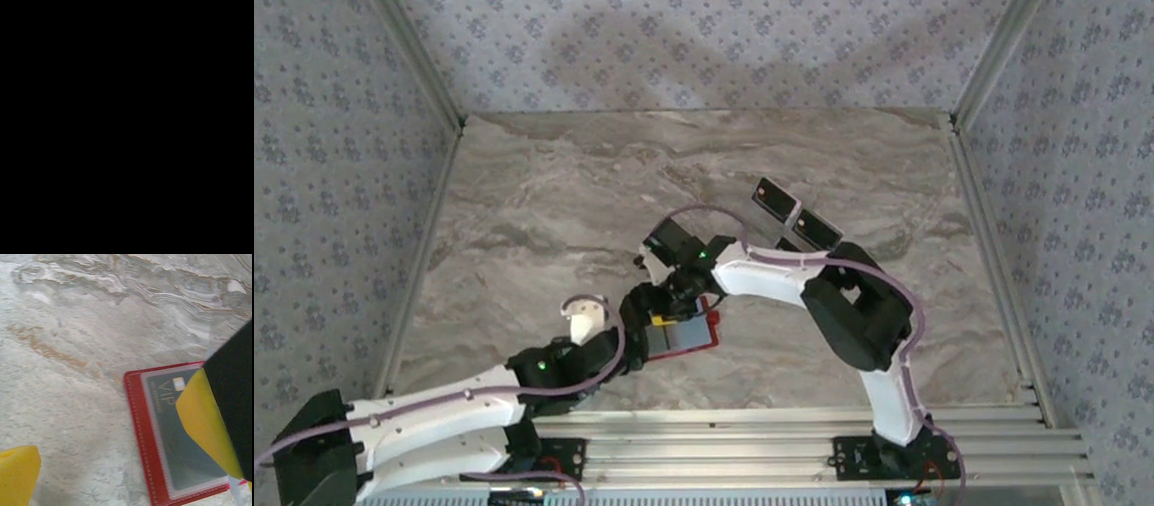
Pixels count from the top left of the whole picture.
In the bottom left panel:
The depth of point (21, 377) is 16.5 cm.
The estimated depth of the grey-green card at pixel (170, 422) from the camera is 15.7 cm.
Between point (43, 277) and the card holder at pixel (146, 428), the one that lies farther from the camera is point (43, 277).
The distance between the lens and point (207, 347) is 19.1 cm.
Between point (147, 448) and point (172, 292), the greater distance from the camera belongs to point (172, 292).
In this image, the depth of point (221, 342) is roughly 19.5 cm.
